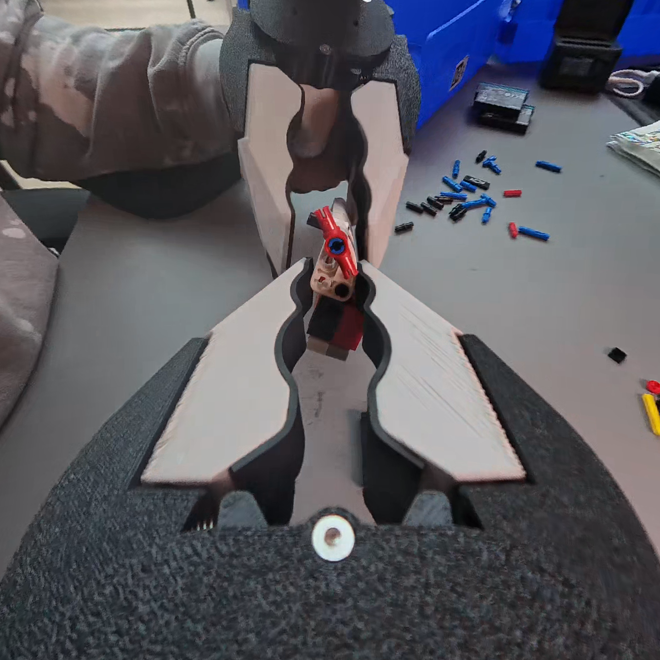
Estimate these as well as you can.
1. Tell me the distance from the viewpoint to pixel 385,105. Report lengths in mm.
173 millimeters
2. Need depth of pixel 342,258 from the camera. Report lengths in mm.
126 millimeters
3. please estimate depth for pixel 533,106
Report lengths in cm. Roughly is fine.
39 centimeters
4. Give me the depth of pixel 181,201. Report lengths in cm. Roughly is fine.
31 centimeters
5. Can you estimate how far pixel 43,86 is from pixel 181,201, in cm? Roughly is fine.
12 centimeters
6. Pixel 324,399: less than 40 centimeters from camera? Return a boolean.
true
